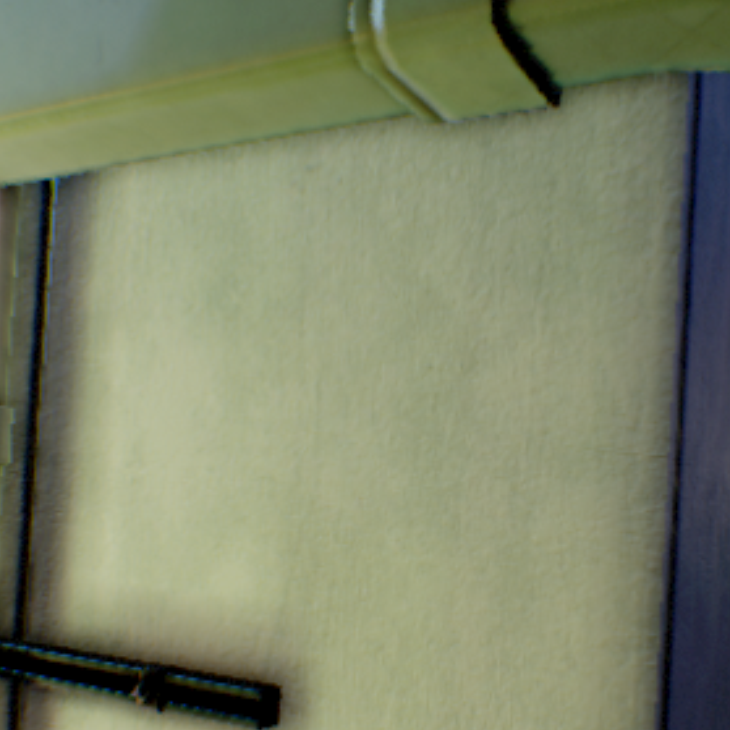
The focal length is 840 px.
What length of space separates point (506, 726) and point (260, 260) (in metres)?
0.61

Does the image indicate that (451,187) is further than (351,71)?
Yes

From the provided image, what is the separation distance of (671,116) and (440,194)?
25 cm

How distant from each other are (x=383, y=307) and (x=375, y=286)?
0.09 ft

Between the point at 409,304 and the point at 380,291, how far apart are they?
4cm

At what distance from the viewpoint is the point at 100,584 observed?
3.71 ft

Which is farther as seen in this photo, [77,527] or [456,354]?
[77,527]

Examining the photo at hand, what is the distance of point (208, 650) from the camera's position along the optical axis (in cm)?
101

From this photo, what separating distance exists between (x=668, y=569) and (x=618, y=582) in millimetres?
51

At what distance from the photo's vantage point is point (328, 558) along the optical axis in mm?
940

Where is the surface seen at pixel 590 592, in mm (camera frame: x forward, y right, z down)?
(764, 219, 221)

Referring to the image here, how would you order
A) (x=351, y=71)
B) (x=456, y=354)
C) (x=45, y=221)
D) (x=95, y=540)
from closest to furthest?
1. (x=351, y=71)
2. (x=456, y=354)
3. (x=95, y=540)
4. (x=45, y=221)

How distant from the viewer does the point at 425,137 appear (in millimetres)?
963

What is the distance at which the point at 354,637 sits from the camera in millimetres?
903

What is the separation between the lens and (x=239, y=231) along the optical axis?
3.58 feet

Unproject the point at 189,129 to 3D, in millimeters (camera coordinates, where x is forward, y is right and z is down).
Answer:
(946, -169, -231)

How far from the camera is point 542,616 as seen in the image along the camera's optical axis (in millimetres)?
787

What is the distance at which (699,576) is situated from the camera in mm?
875

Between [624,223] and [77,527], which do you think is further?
[77,527]

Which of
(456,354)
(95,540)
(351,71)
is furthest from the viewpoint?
(95,540)

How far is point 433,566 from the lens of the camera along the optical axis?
0.86 m

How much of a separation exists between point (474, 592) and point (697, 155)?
1.63ft

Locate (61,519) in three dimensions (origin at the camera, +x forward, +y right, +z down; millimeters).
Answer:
(1190, -401, 219)
